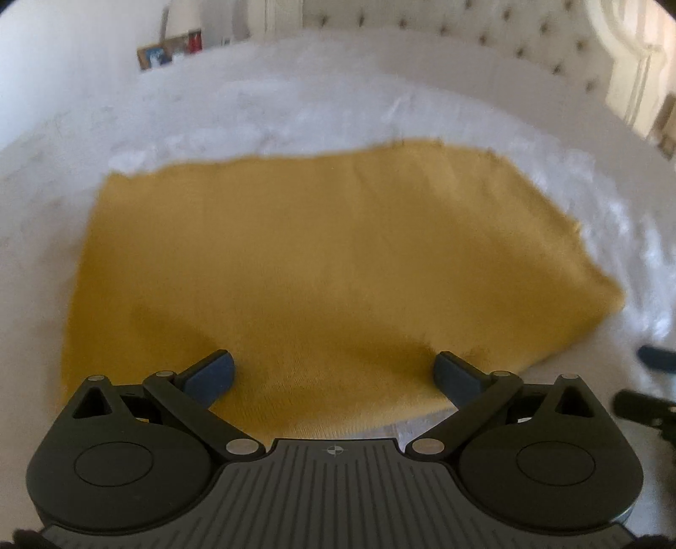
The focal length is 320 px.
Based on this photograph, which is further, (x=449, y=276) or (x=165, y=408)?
(x=449, y=276)

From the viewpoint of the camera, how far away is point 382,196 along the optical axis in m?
0.231

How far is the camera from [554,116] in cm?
49.8

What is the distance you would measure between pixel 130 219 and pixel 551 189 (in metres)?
0.426

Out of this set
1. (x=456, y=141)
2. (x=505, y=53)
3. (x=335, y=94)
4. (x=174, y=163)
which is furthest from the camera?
(x=505, y=53)

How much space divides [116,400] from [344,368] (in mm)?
96

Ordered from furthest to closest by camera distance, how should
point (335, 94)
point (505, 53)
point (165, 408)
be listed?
point (505, 53)
point (335, 94)
point (165, 408)

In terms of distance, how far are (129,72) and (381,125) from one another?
136.9 cm

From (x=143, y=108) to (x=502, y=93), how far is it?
742mm

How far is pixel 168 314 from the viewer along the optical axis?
15.0 centimetres

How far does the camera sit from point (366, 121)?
342 millimetres

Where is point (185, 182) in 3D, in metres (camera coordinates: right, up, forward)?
(-0.125, 0.084, 0.229)

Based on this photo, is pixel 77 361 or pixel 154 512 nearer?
pixel 154 512

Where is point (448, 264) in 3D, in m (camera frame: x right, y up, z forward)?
(0.071, 0.012, 0.187)

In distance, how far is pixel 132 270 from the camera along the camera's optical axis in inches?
6.53

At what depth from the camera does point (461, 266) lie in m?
0.186

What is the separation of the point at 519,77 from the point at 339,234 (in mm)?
851

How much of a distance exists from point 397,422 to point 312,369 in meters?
0.045

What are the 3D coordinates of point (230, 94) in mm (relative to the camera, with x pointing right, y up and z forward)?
(-164, 296, 405)

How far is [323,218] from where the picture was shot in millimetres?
208

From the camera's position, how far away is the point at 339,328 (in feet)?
0.501

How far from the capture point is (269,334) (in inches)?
5.80

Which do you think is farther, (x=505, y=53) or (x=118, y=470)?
(x=505, y=53)
